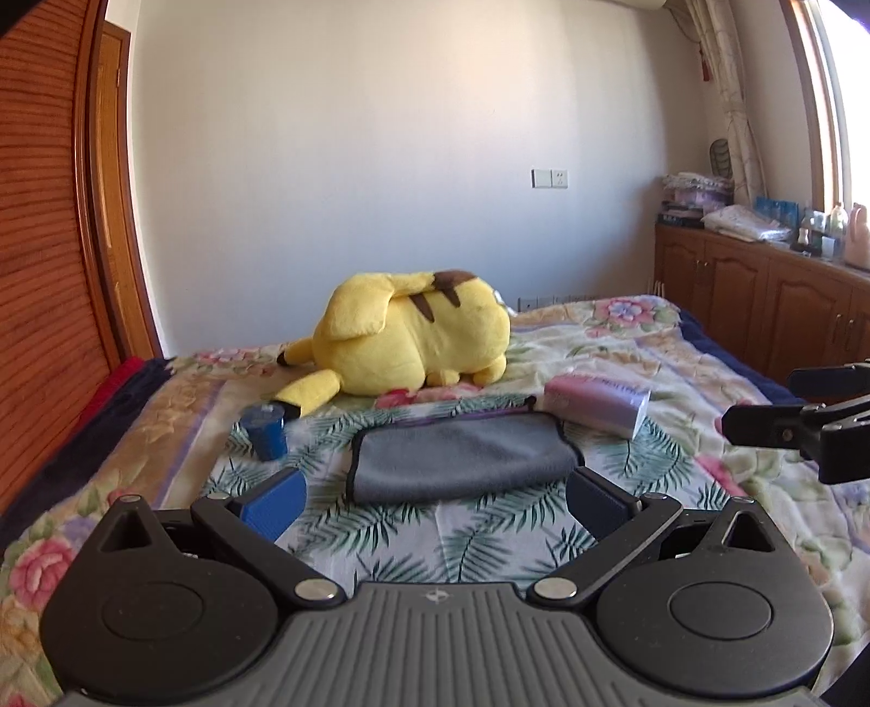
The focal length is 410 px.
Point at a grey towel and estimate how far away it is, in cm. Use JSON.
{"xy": [463, 460], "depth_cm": 50.6}
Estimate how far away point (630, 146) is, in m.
1.533
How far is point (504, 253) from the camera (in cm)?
170.5
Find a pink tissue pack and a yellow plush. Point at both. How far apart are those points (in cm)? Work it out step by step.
Pink tissue pack: pixel (596, 405), depth: about 55.1 cm
Yellow plush: pixel (419, 335), depth: about 74.1 cm
Gap in the image plane: about 28.7 cm
Depth gap = 74.1 - 55.1 = 19.0 cm
Straight-line distance = sqrt(gap in the image plane^2 + depth gap^2) = sqrt(28.7^2 + 19.0^2) = 34.4 cm
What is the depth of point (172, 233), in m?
1.450
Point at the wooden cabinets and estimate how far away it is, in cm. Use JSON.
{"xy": [762, 310], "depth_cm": 111.3}
